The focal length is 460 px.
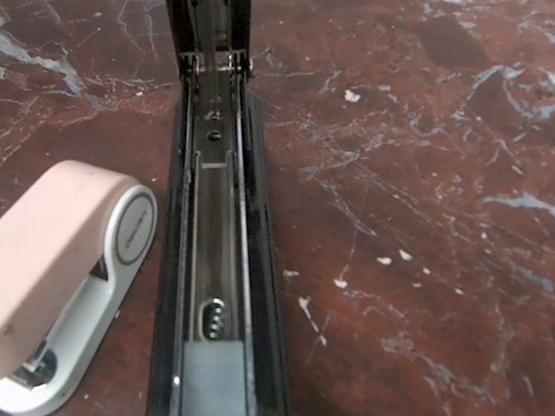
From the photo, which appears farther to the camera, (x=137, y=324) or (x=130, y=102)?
(x=130, y=102)

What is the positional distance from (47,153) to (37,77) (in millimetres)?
49

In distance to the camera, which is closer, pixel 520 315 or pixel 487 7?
pixel 520 315

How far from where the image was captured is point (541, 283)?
13.8cm

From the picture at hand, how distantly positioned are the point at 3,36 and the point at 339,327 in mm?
213

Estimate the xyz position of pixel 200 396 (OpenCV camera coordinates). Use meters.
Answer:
(-0.015, 0.032, 0.086)

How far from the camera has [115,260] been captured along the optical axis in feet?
0.408

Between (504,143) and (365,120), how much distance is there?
0.146ft

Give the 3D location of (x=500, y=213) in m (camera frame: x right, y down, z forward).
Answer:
(0.065, 0.001, 0.150)

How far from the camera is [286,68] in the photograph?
7.46 inches

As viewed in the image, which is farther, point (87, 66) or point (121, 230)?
point (87, 66)

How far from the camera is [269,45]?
19.9 cm

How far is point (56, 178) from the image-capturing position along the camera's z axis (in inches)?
4.76

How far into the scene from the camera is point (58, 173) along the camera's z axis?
0.122 m

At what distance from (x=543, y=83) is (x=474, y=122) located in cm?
3.2

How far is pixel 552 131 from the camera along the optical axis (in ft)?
0.545

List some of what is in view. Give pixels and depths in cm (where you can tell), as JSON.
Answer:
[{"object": "black stapler", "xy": [210, 153]}, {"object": "pink small stapler", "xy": [30, 279], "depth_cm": 10.0}]

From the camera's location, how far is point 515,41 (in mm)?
192
